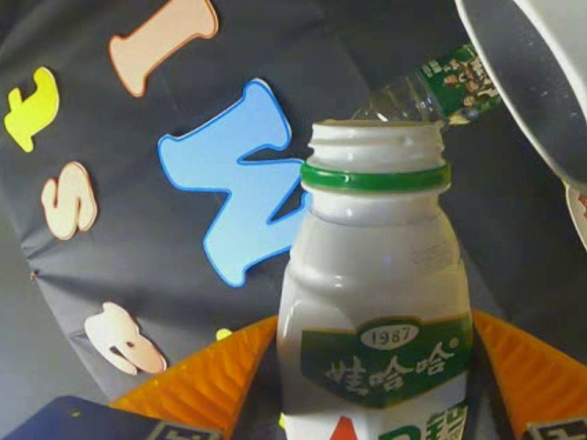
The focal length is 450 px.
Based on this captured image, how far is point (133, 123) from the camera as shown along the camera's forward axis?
3.162 feet

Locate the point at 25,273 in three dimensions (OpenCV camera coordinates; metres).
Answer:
(-0.865, 0.240, 1.268)

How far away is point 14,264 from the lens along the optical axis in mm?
1289

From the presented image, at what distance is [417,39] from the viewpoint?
0.689 meters

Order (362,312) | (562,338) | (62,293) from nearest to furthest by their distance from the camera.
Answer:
(362,312) < (562,338) < (62,293)

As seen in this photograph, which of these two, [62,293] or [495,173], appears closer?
[495,173]

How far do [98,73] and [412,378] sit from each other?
111.0 cm

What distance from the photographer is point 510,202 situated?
66.7 centimetres

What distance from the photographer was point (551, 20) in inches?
2.30

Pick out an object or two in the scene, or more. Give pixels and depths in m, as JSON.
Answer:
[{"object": "white green-collared plastic bottle", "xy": [374, 313], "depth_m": 0.102}]

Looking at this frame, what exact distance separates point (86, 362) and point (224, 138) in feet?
3.043

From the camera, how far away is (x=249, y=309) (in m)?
0.917

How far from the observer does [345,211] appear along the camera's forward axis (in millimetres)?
103

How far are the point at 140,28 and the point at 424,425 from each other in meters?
1.053

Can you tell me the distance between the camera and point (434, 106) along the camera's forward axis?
32.1 centimetres

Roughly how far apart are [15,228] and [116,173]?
0.552 metres

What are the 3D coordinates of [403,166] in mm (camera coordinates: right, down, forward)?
(25, -14, 99)

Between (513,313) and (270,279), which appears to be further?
(270,279)
